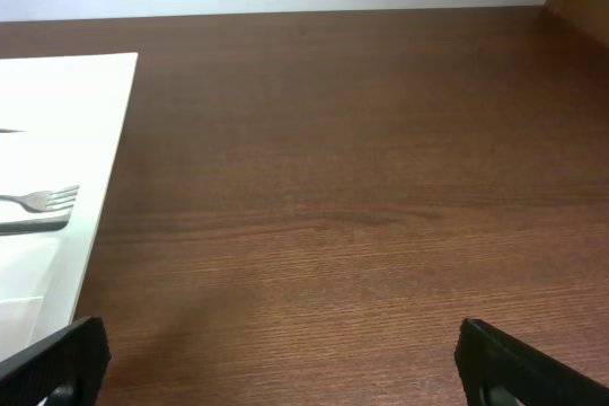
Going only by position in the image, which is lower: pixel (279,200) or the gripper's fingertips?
the gripper's fingertips
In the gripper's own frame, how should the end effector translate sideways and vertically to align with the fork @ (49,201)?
7.3in to the left; 2.0in down
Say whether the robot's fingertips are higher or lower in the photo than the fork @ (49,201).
lower
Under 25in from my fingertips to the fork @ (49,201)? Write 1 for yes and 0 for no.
1
